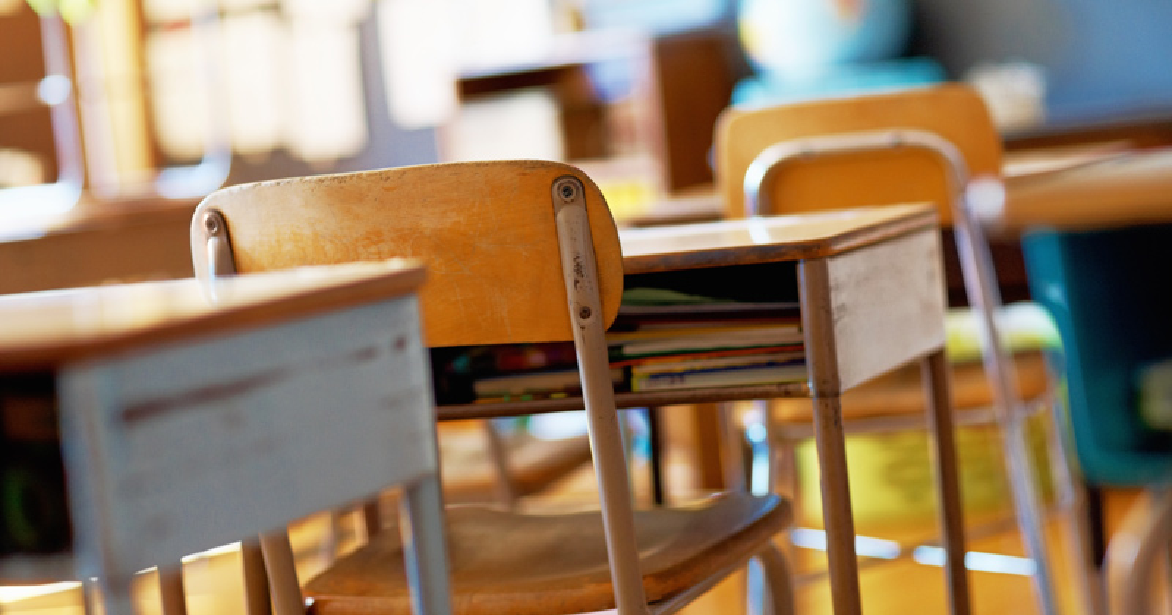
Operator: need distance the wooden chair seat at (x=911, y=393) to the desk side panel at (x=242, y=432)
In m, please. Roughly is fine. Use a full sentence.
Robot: The direct distance between the wooden chair seat at (x=911, y=393) and the desk side panel at (x=242, y=432) works out to 1.4 metres.
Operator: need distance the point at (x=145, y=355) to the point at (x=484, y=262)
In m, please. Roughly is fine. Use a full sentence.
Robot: The direct distance between the point at (x=145, y=355) and the point at (x=484, y=262) works out to 0.5 metres.
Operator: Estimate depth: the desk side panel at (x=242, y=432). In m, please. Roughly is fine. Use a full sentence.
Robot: In camera coordinates, the desk side panel at (x=242, y=432) has a depth of 1.5 metres.
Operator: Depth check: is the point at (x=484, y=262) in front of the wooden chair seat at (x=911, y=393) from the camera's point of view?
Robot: yes
